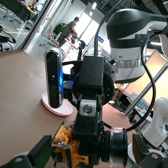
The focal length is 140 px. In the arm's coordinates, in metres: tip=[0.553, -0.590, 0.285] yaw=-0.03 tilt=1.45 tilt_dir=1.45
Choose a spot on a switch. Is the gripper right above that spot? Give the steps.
Switch: at (67, 151)
Where the gripper would land: (92, 136)
Error right in the image ≈ -0.022 m
Error up in the image ≈ -0.034 m
Image right, in the arm's axes = (cos(yaw), sin(yaw)) = (cos(-0.03), sin(-0.03)) = (1.000, -0.030)
Image up, in the arm's axes = (-sin(yaw), cos(yaw)) = (0.030, 1.000)
Move = error right · image right + error up · image up = -0.022 · (1.000, -0.030) + (-0.034) · (0.030, 1.000) = (-0.023, -0.033) m
Goal = tip + move = (0.553, -0.590) + (-0.023, -0.033) = (0.530, -0.623) m
Distance to move = √((-0.023)² + (-0.033)²) = 0.040 m
Lined up (within 0.02 m)? 0.040 ≥ 0.02, so no
